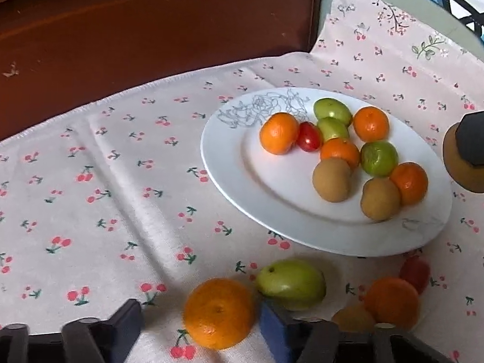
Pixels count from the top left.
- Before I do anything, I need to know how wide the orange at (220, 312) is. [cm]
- About 3.4 cm.
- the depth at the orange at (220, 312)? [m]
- About 0.147 m.
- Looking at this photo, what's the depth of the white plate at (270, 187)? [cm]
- About 22.7 cm.
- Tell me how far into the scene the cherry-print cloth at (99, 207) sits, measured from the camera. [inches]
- About 8.9 in.
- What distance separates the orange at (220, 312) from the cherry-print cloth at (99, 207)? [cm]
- About 12.4 cm.
